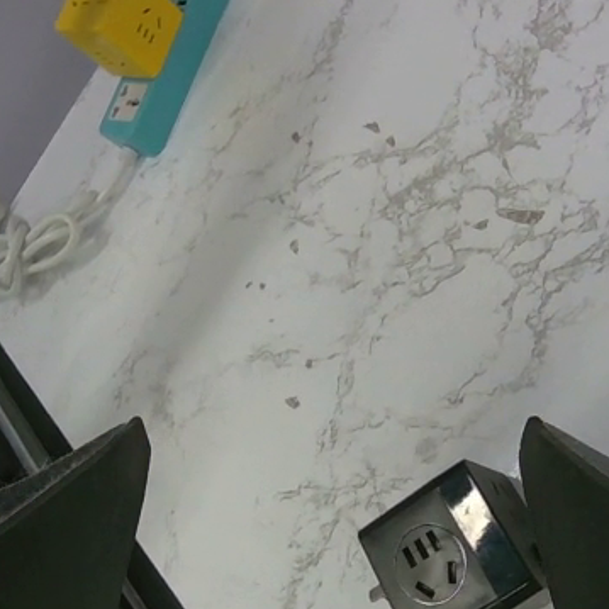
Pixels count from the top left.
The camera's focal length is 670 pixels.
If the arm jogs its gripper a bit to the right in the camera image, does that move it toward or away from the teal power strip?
Away from

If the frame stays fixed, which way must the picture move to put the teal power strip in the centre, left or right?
Right

